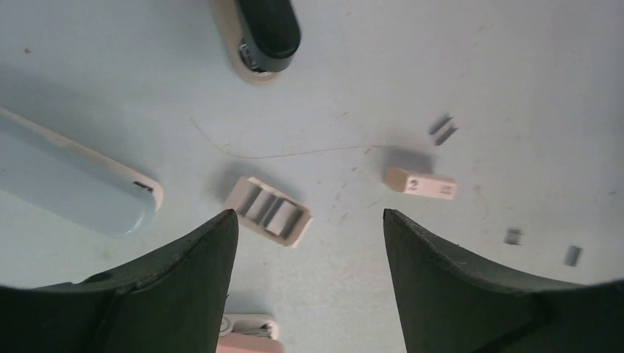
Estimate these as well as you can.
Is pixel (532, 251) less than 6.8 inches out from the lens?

No.

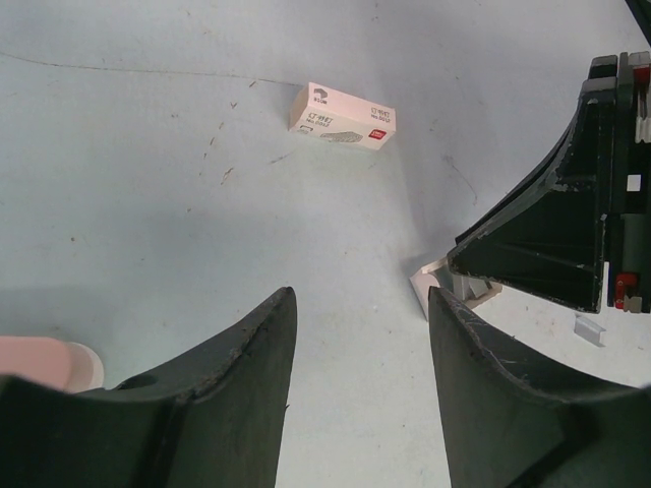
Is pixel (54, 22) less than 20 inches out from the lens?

Yes.

